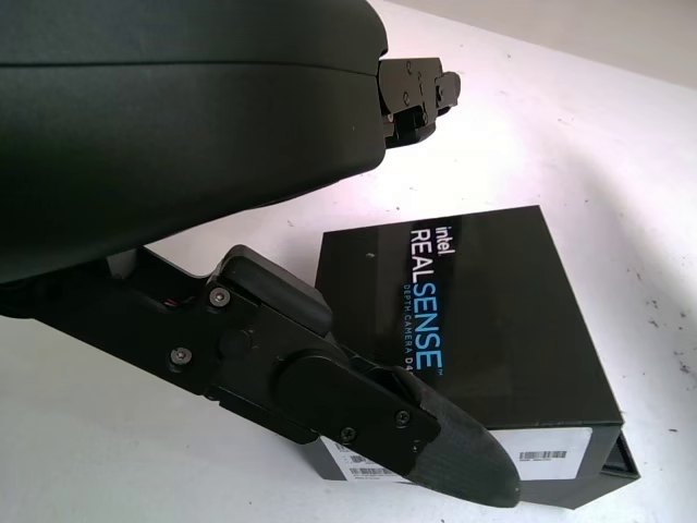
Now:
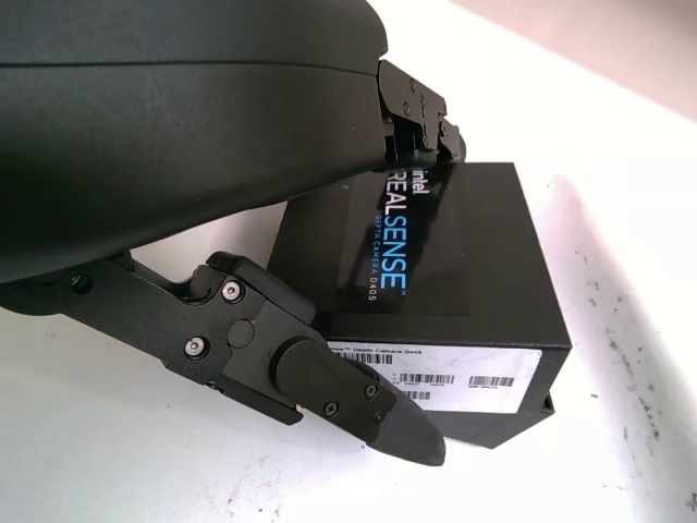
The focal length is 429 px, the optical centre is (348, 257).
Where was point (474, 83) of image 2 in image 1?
[493, 102]
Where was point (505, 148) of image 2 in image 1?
[536, 167]
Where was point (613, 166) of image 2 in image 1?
[652, 164]
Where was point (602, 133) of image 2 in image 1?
[635, 129]
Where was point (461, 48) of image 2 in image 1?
[474, 67]
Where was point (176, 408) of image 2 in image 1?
[256, 505]
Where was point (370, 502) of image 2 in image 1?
out of view
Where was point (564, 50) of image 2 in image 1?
[581, 47]
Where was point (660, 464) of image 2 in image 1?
out of view
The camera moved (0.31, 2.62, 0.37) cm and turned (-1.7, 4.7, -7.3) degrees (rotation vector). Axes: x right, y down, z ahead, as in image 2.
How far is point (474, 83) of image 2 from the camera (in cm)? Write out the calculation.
In image 1: (493, 102)
Lens distortion: small
Corrected for the turn = (493, 102) rotated by (1.7, -4.7, 7.3) degrees = (475, 109)
Shift in y = 109 - 83 = 26 px
Pixels from centre = 109 - 257 = -148 px
Depth = (focal length × move down - pixels from centre × move ahead) / shift = (429 × 2.62 - (-148) × 0.37) / 26 = (1123.98 - (-54.76)) / 26 = 1178.74 / 26 = 45.3 cm
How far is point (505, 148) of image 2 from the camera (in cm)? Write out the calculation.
In image 1: (536, 167)
Lens distortion: small
Corrected for the turn = (536, 167) rotated by (1.7, -4.7, 7.3) degrees = (507, 179)
Shift in y = 179 - 148 = 31 px
Pixels from centre = 179 - 257 = -78 px
Depth = (focal length × move down - pixels from centre × move ahead) / shift = (429 × 2.62 - (-78) × 0.37) / 31 = (1123.98 - (-28.86)) / 31 = 1152.84 / 31 = 37.2 cm
